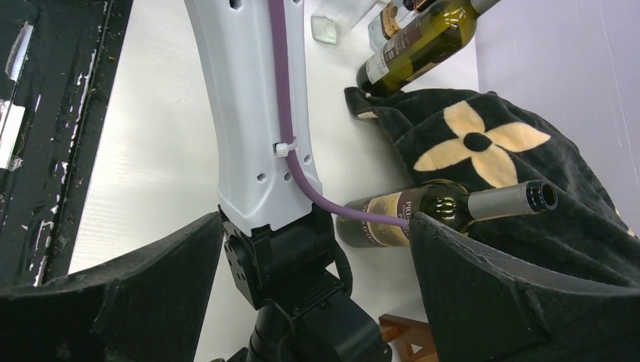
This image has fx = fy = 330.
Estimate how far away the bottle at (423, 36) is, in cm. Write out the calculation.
Physical span ≈ 7.0 cm
Edges: (412, 22), (442, 60)
Span in pixels = √((442 − 412)² + (60 − 22)²) = 48 px
Depth = focal length × physical span / span in pixels = 330 × 7.0 / 48 = 48.1 cm
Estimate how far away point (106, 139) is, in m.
0.383
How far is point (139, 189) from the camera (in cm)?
38.9
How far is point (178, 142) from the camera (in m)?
0.421
